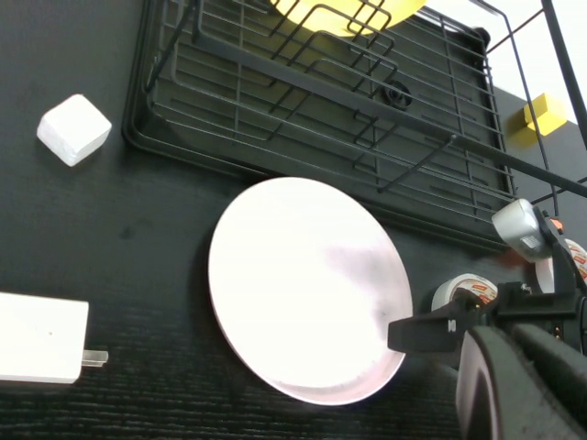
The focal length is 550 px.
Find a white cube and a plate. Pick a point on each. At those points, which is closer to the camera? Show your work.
White cube: pixel (73, 129), depth: about 40.8 cm
Plate: pixel (307, 289), depth: about 47.4 cm
Compare the depths: 40.8 < 47.4
Closer to the camera: white cube
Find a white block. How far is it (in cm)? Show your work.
Location: (41, 338)
Edge pixels: (51, 382), (55, 299)
Span in pixels = sqrt((55 - 51)^2 + (382 - 299)^2) = 83 px
Real span: about 5.0 cm
Distance = focal length * real span / span in pixels = 550 * 5.0 / 83 = 33.1 cm
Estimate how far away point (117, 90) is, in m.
0.478
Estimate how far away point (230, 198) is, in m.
0.484
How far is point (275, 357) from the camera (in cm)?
42.8
